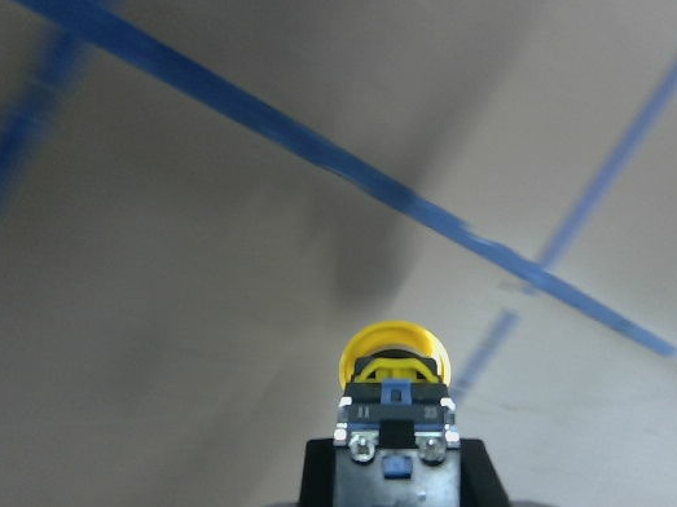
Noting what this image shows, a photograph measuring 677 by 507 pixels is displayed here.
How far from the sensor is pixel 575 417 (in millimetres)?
334

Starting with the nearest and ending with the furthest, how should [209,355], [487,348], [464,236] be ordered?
[209,355] → [464,236] → [487,348]

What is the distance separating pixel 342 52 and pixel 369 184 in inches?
2.20

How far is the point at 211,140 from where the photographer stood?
0.208m

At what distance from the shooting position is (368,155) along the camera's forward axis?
245mm

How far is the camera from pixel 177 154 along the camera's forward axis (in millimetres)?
205

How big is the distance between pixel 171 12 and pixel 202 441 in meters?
0.179

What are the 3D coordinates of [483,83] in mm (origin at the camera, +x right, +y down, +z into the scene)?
(63, -74, 260)

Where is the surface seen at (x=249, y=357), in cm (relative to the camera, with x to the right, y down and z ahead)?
(-3.9, 4.5, 26.0)

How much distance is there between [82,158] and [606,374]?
11.36 inches

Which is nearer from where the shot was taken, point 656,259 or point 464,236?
point 464,236

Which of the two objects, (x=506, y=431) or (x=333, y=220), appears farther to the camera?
(x=506, y=431)

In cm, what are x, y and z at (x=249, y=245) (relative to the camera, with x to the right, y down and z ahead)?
(-3.5, -0.3, 23.5)

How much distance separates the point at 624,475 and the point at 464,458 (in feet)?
0.915

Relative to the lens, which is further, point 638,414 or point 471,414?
point 638,414

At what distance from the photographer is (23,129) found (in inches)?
6.96

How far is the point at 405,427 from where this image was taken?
0.499 feet

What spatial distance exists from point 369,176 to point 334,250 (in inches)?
1.38

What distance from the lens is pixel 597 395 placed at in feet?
1.100

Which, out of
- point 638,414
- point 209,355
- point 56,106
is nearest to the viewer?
point 56,106

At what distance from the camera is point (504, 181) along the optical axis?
27.6cm

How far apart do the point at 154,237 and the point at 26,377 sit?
67mm

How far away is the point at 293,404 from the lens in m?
0.281
